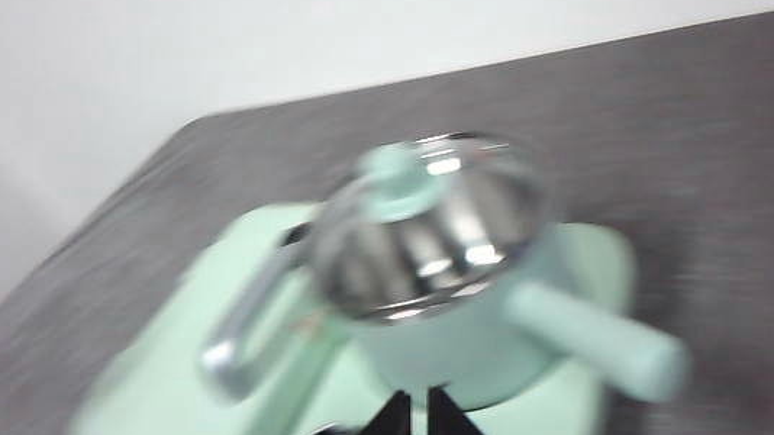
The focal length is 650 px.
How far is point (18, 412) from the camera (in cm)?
65.1
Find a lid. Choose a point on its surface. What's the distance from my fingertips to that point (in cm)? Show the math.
Where the fingertips would meet: at (421, 411), depth ≈ 12.3 cm
Lid: at (435, 213), depth ≈ 36.9 cm
Forward = object depth − fingertip depth = 36.9 − 12.3 = 24.6 cm
Right of the fingertips ≈ 1.0 cm
Down from the fingertips ≈ -5.3 cm
Total distance = √(forward² + right² + down²) = √(24.6² + 1.0² + (-5.3)²) = 25.2 cm
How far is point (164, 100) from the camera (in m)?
1.101
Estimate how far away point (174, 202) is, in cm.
88.1
